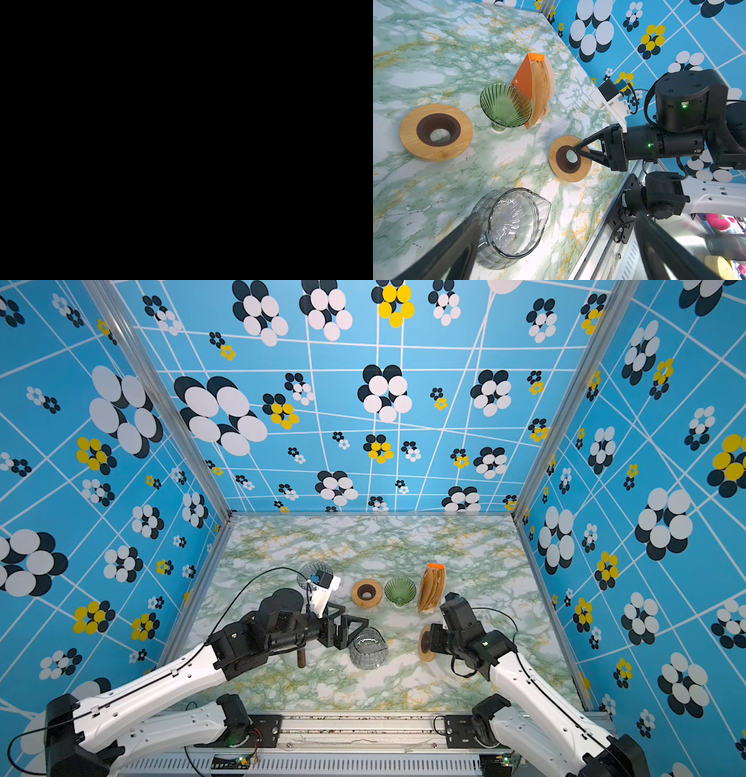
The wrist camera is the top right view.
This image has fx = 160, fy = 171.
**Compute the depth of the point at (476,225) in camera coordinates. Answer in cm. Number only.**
9.1

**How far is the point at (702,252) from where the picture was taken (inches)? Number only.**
21.7

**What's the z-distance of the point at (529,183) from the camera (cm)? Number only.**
33.7

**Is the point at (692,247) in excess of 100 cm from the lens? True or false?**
False.

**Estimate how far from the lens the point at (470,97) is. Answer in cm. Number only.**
34.3

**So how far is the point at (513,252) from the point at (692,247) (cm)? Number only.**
58.4

